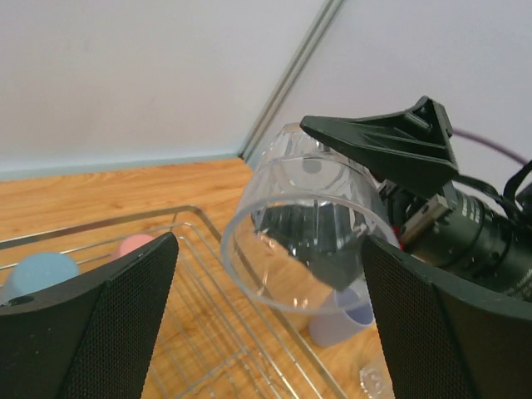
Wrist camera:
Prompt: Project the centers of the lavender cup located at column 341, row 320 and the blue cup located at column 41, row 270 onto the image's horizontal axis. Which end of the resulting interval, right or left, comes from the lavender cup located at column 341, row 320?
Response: Right

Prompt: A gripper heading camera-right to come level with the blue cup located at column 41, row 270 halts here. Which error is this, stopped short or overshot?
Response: Overshot

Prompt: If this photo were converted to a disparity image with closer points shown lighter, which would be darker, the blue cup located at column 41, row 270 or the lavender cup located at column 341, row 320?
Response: The lavender cup

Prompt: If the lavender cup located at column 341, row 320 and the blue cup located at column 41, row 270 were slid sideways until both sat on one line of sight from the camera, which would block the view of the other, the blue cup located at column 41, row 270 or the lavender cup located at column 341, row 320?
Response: The blue cup

